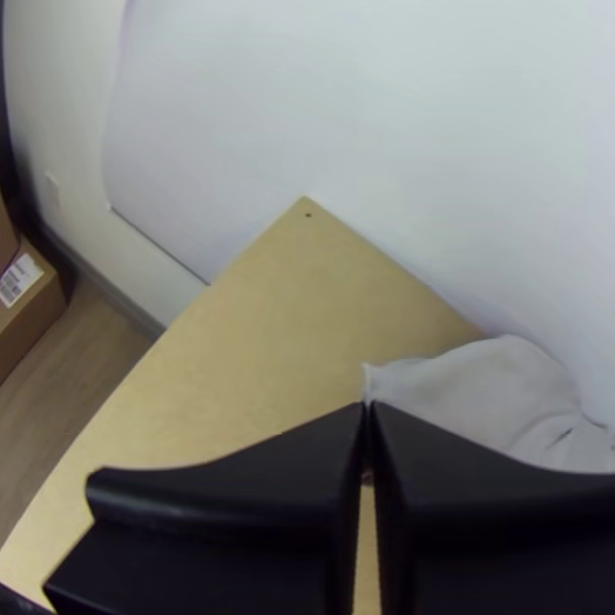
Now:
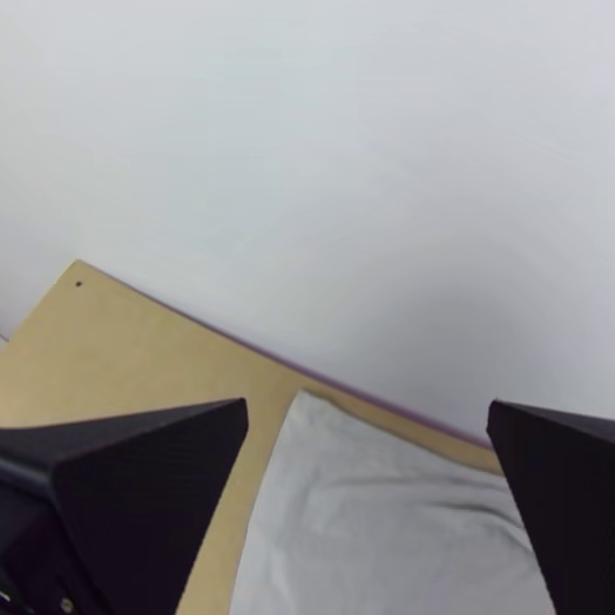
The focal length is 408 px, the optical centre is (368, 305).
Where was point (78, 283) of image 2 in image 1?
[307, 214]
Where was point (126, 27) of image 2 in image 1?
[417, 46]
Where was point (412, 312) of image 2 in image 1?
[557, 291]
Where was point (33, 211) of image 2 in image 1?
[271, 149]
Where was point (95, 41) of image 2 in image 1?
[386, 45]
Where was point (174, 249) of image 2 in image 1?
[403, 208]
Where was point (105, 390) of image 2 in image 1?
[332, 298]
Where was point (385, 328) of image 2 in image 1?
[536, 298]
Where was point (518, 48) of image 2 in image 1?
out of view
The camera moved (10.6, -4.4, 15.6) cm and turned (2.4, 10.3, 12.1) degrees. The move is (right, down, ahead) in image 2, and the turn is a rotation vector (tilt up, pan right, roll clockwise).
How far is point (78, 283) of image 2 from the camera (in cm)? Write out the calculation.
Match in image 1: (307, 214)
Lens distortion: too large to triangulate
Estimated depth ≈ 33.2 cm
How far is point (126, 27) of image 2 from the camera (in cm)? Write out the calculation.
Match in image 1: (417, 46)
Lens distortion: too large to triangulate
Estimated depth ≈ 20.0 cm
